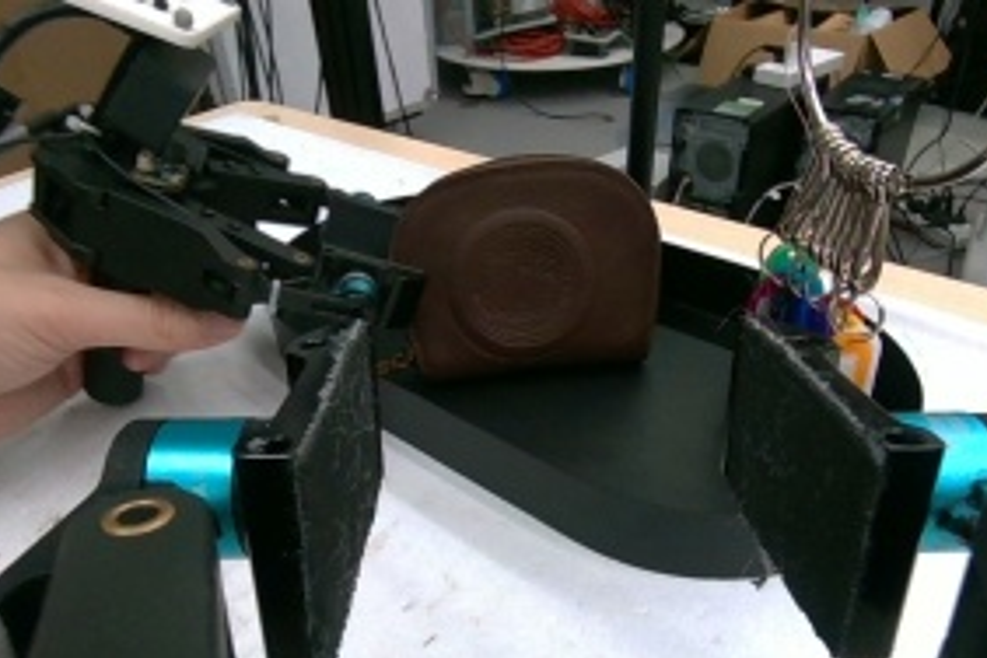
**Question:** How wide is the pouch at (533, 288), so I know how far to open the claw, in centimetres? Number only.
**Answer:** 9.2

